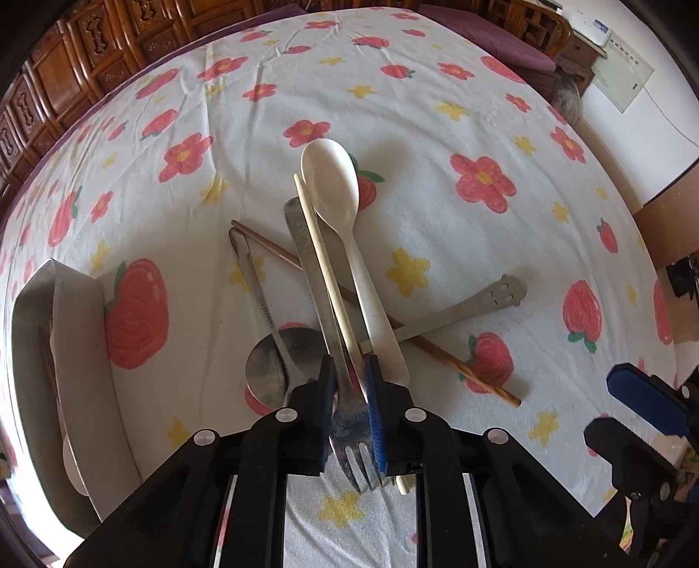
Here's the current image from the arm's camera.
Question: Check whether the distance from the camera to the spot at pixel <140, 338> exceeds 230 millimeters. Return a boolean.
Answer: False

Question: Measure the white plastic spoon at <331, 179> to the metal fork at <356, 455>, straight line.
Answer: 159 millimeters

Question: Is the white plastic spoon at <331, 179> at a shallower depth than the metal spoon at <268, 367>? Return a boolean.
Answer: False

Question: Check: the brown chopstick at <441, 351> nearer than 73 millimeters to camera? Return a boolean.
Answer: False

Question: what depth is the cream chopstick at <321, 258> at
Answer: 139 millimeters

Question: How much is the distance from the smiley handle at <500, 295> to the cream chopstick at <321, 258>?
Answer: 107 millimeters

